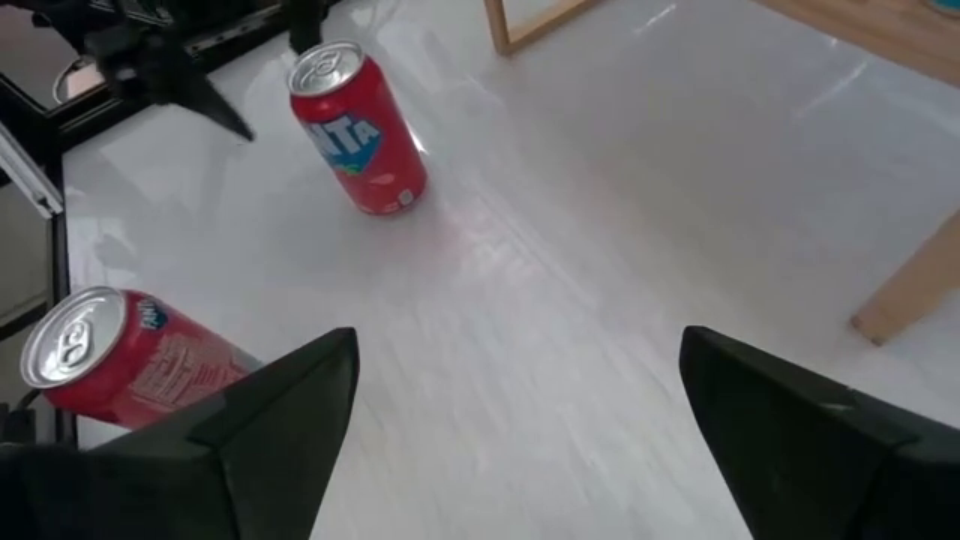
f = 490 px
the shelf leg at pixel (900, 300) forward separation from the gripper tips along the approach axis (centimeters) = 13.0
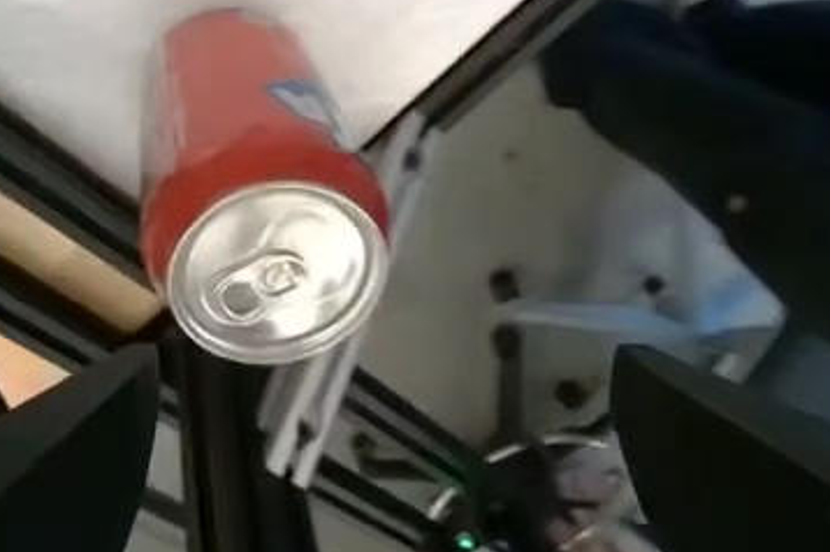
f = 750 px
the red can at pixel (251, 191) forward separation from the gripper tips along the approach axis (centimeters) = 7.9
